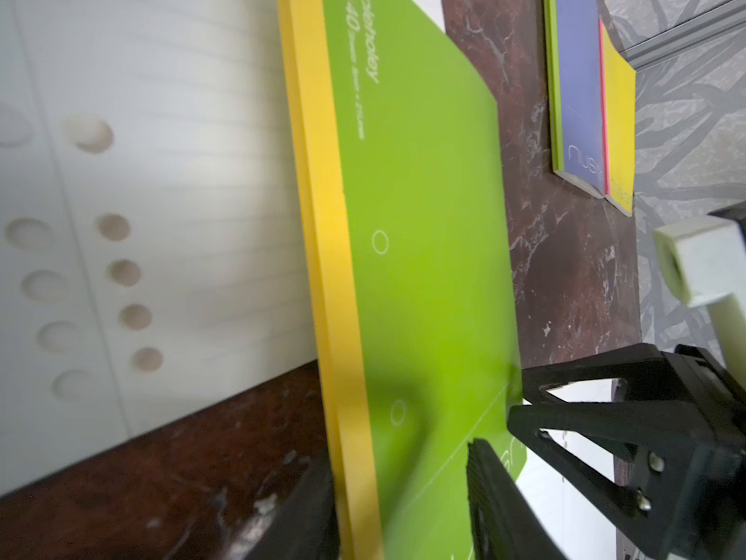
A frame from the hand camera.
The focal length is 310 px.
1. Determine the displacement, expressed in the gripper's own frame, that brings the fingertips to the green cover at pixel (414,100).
3 millimetres right, 91 millimetres up, 66 millimetres forward
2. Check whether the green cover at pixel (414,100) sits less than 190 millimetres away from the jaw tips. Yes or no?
yes
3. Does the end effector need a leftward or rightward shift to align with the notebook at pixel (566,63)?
right
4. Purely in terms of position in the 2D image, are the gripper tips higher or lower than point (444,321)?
lower
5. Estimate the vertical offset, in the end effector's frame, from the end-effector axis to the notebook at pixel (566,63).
123 millimetres up
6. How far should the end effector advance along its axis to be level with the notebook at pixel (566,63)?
272 millimetres
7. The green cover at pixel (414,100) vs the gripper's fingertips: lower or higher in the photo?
higher
